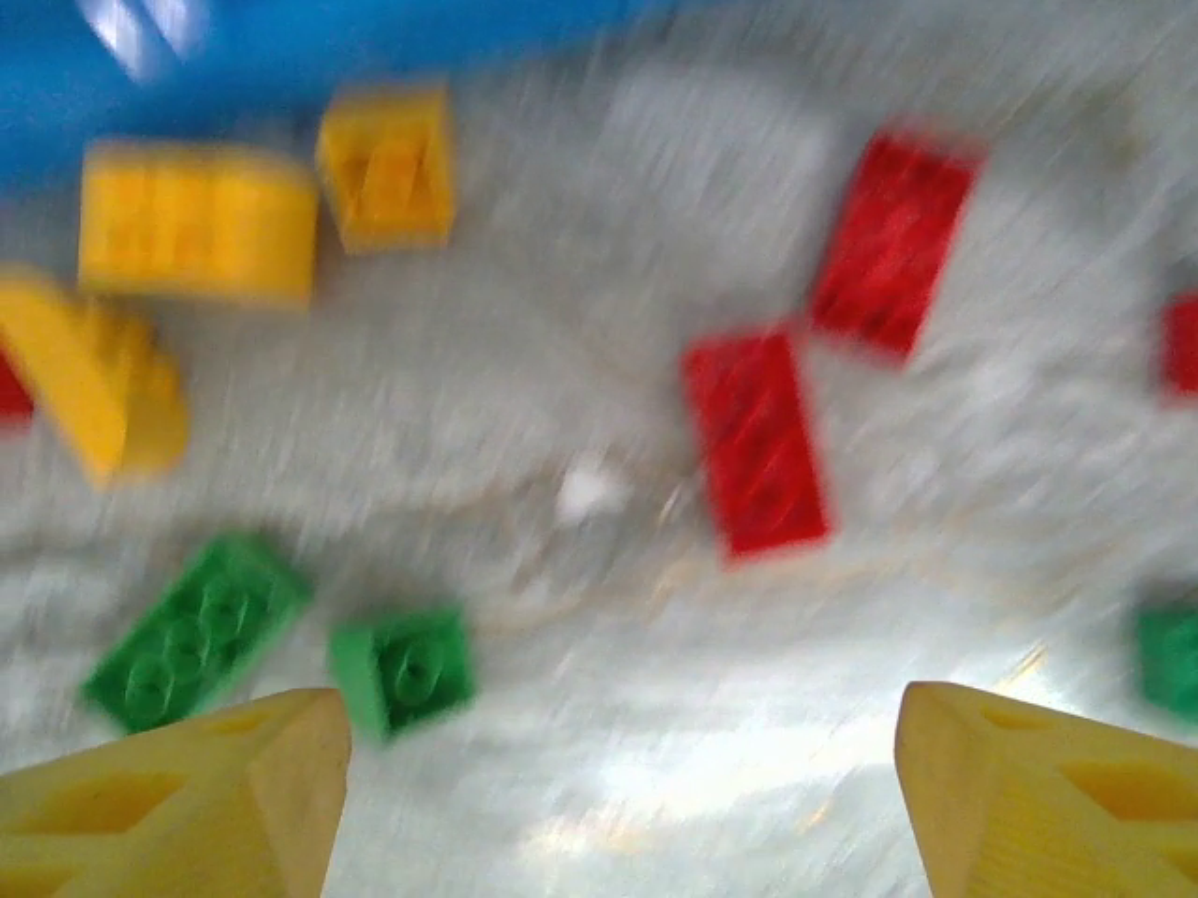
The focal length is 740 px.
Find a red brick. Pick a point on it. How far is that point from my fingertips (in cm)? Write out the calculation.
Where the fingertips would meet: pixel (618, 726), depth ≈ 9.3 cm
Red brick: pixel (753, 440), depth ≈ 21.1 cm
Forward = object depth − fingertip depth = 21.1 − 9.3 = 11.8 cm
Right of the fingertips ≈ 4.0 cm
Down from the fingertips ≈ -3.8 cm
Straight-line distance = √(forward² + right² + down²) = √(11.8² + 4.0² + (-3.8)²) = 13.0 cm
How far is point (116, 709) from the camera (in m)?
0.21
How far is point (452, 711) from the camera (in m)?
0.22
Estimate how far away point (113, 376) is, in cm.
20.2
